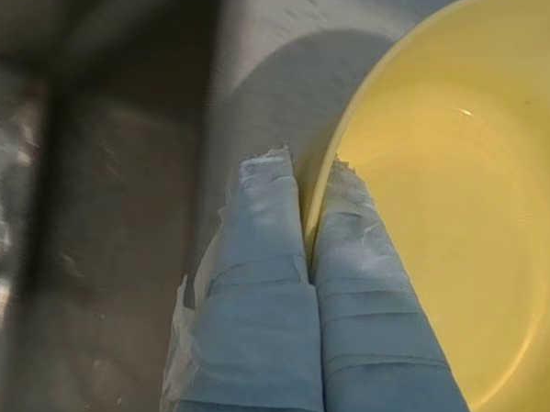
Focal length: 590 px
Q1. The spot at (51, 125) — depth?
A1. 37.3 cm

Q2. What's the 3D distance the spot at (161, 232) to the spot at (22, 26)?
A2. 16.6 cm

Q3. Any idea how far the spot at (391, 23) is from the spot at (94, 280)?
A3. 17.6 cm

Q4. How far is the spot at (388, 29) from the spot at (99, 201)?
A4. 15.5 cm

